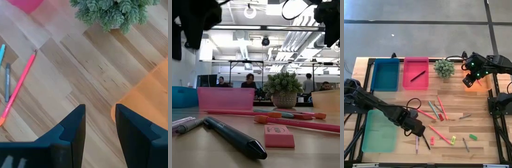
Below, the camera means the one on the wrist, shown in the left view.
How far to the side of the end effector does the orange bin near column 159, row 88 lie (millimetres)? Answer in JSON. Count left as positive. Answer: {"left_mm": -136}
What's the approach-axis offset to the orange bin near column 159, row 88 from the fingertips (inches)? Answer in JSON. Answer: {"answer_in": 7.5}
